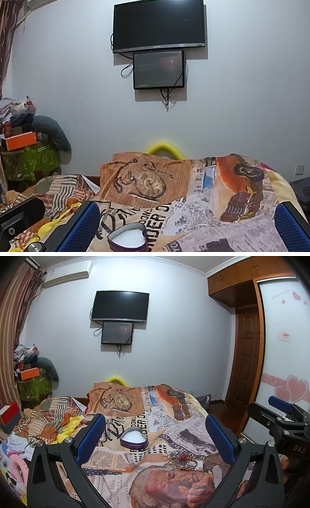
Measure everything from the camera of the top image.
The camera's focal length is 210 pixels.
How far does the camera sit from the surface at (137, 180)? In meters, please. 0.83 meters
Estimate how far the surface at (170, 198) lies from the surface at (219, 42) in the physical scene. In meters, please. 1.26 meters
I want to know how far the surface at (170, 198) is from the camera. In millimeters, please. 786 millimeters
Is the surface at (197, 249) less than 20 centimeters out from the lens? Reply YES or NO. NO
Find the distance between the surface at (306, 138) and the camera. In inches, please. 57 inches
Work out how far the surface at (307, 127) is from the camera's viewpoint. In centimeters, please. 143 centimeters
